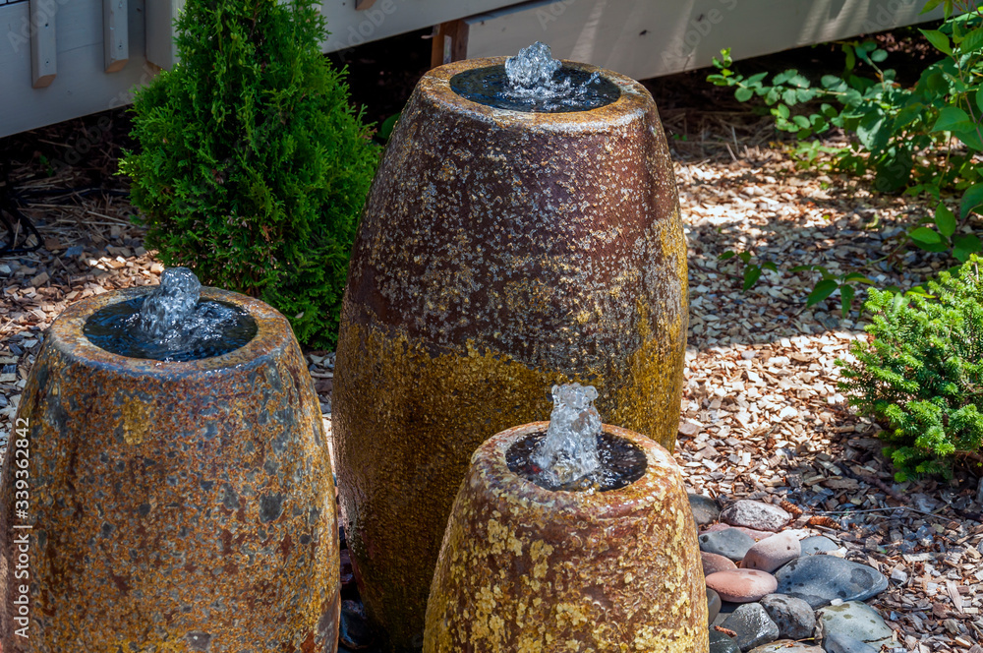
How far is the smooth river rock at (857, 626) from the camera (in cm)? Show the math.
Opposite edges: (821, 631), (893, 631)
Physical span ≈ 24.3 cm
Span in pixels = 893 - 821 = 72 px
Focal length ≈ 970 px
Depth = focal length · physical span / span in pixels = 970 · 24.3 / 72 = 327.4 cm
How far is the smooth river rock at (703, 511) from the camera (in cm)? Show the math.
Opposite edges: (691, 509), (719, 509)
Physical span ≈ 11.5 cm
Span in pixels = 719 - 691 = 28 px
Depth = focal length · physical span / span in pixels = 970 · 11.5 / 28 = 398.4 cm
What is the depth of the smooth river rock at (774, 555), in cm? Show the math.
Opposite edges: (740, 567), (795, 535)
Physical span ≈ 23.6 cm
Span in pixels = √((795 - 740)² + (567 - 535)²) = 64 px
Depth = focal length · physical span / span in pixels = 970 · 23.6 / 64 = 357.7 cm
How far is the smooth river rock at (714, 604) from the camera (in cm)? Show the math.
Opposite edges: (708, 587), (710, 624)
Physical span ≈ 12.6 cm
Span in pixels = √((710 - 708)² + (624 - 587)²) = 37 px
Depth = focal length · physical span / span in pixels = 970 · 12.6 / 37 = 330.3 cm
